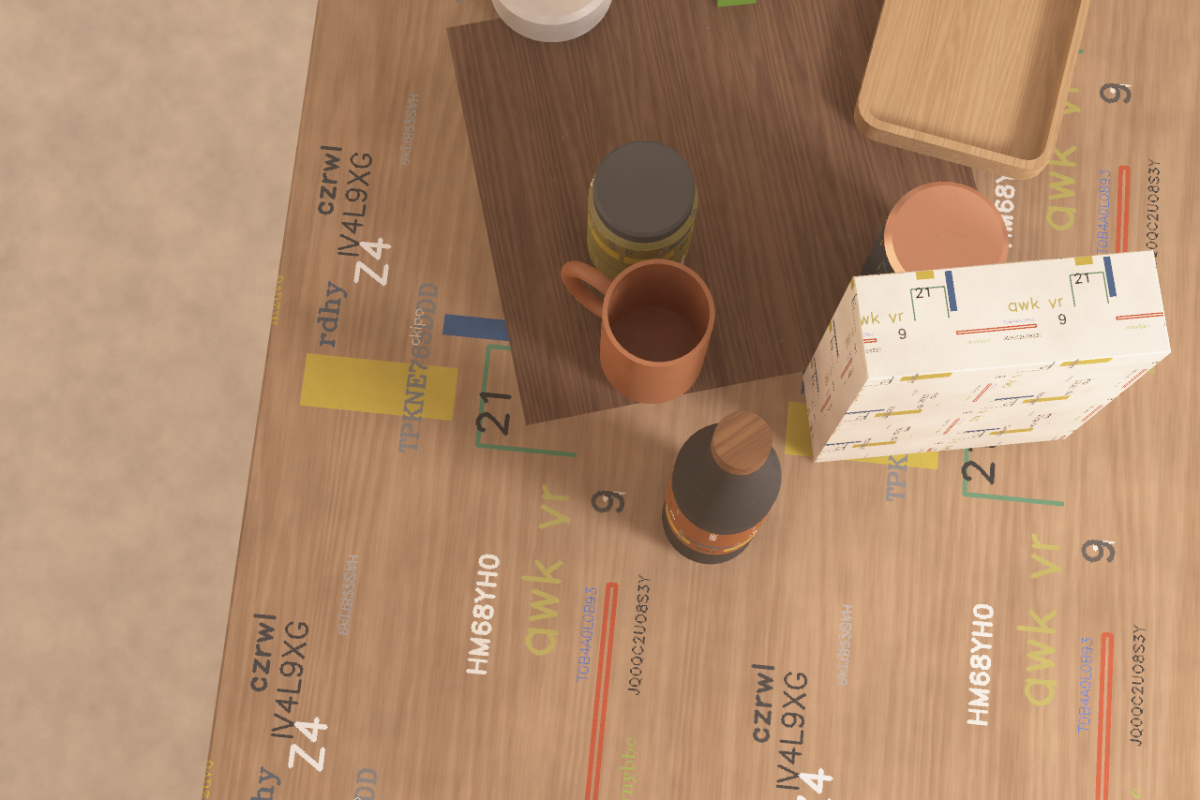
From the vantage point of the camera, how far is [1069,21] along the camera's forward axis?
4.107 feet

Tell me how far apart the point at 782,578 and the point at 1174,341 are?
0.983ft

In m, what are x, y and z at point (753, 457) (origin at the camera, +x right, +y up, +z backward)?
(0.078, -0.029, -0.947)

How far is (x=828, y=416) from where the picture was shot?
1109mm

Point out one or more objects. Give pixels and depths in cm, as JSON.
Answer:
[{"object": "mug", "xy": [648, 325], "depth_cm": 119.7}, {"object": "box", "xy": [982, 354], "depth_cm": 97.5}]

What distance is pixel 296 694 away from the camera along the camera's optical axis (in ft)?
3.753

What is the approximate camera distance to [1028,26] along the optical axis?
49.23 inches

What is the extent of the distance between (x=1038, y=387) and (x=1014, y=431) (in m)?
0.121

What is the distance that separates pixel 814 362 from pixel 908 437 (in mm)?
73

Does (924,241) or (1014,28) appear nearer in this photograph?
(924,241)

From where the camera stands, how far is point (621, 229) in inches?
43.53

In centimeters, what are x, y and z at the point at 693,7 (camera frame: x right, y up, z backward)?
(6.3, 26.4, -125.3)

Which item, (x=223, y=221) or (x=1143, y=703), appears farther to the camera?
(x=223, y=221)

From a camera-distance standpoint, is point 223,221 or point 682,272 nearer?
point 682,272

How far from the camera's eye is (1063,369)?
99.3cm

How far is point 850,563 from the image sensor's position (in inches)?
45.99

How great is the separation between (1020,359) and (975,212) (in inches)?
6.28

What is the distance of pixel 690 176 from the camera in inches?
43.81
